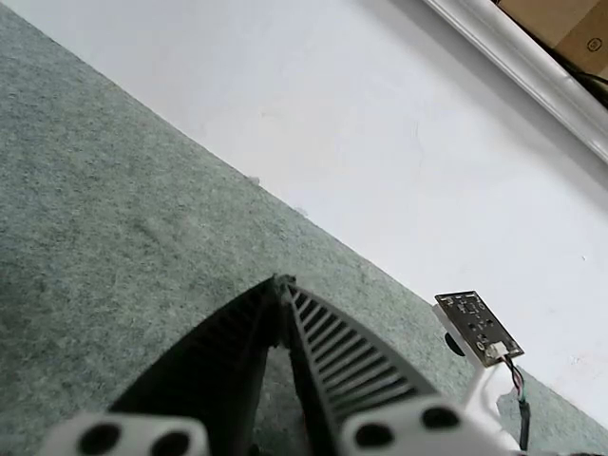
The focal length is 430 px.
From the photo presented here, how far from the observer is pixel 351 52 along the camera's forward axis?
0.41 meters

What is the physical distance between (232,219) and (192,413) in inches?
12.35

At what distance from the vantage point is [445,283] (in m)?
0.51

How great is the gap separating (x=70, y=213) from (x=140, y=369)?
117 mm

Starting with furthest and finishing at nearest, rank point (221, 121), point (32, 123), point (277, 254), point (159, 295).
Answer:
point (221, 121), point (277, 254), point (32, 123), point (159, 295)

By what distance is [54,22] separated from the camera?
0.42 meters

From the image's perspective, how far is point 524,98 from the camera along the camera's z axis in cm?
41.4

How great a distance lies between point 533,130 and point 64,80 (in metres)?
0.44

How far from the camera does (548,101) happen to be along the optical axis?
408mm

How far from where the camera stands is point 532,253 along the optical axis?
48.4 centimetres

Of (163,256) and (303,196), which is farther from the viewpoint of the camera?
(303,196)

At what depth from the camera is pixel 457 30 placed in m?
0.39

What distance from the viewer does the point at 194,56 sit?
16.50 inches

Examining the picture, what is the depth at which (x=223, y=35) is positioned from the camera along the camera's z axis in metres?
0.41

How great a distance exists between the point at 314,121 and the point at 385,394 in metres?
0.38

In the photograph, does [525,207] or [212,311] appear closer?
[212,311]

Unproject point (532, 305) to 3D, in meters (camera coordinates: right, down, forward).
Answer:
(0.272, 0.092, 0.515)

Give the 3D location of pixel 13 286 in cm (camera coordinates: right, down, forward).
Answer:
(-15.0, 3.0, 22.1)

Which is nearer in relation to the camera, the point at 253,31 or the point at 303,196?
the point at 253,31

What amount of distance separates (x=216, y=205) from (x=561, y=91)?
33.9cm

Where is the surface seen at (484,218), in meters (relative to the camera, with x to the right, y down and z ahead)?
(0.195, -0.010, 0.469)

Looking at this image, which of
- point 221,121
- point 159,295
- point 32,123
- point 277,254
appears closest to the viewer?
point 159,295

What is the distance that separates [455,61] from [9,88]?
377 mm
